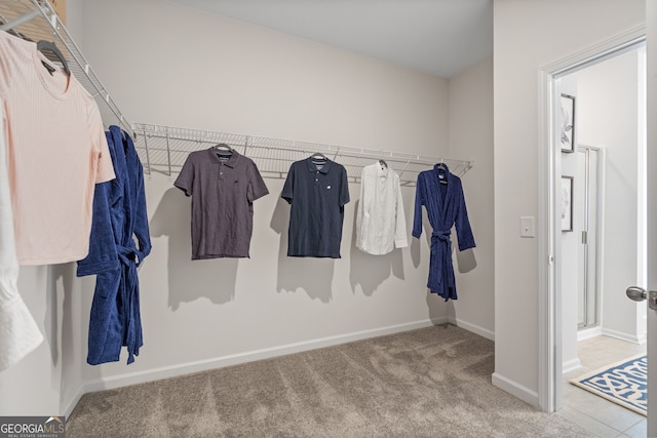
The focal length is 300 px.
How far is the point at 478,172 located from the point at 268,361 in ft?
8.55

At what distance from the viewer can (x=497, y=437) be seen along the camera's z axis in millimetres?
1569

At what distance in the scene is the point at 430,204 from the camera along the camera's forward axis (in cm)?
275

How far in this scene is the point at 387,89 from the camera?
3.02 m

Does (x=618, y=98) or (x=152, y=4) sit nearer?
(x=152, y=4)

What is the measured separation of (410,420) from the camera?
1.71 m

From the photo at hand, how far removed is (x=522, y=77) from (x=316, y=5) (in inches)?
59.7

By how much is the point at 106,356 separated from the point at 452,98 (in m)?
3.66

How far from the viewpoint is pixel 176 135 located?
2.21 meters

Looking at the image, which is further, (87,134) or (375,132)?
(375,132)

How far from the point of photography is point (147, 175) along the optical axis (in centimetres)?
214

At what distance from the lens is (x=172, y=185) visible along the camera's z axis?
2211mm

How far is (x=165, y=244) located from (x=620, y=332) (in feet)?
13.5

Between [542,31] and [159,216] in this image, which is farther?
[159,216]

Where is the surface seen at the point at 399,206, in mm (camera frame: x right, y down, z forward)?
(638, -110, 2713)

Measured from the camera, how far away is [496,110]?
6.89 feet

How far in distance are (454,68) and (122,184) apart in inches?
123

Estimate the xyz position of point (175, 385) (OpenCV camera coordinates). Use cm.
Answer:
(-105, 114, 207)

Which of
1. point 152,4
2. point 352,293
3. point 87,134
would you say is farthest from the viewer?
point 352,293

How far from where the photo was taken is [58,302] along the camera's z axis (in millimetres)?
1583

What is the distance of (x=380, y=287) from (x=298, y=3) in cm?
249

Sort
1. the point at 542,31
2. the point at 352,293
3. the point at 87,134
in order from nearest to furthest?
the point at 87,134
the point at 542,31
the point at 352,293

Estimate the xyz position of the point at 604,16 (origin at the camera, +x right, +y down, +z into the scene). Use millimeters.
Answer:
(1394, -1022, 1534)
